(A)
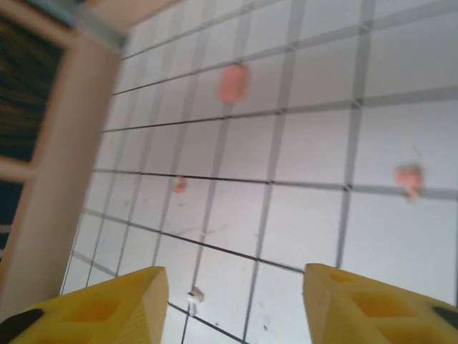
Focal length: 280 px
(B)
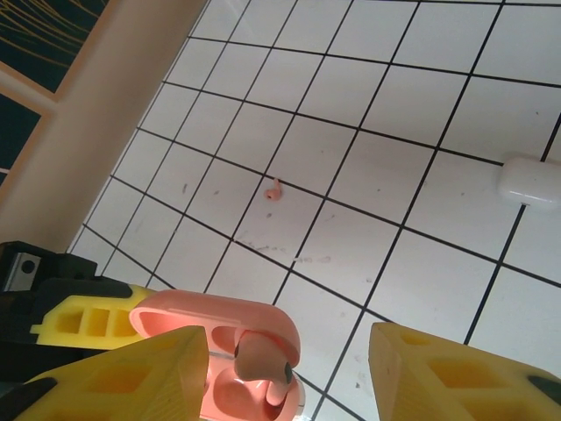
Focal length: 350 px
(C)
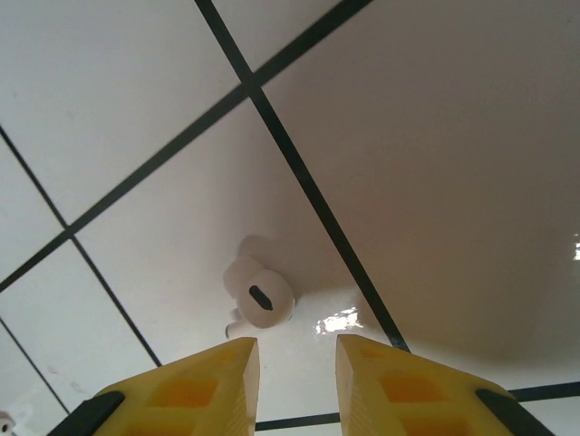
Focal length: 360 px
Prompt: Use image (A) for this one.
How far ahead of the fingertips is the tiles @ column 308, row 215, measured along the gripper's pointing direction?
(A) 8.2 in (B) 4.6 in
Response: A

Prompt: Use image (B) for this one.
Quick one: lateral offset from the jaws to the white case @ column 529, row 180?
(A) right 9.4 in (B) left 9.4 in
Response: A

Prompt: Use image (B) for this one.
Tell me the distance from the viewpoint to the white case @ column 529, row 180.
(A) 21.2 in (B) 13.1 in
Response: B

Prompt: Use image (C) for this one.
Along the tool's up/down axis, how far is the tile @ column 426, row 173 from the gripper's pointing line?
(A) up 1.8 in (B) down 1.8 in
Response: A

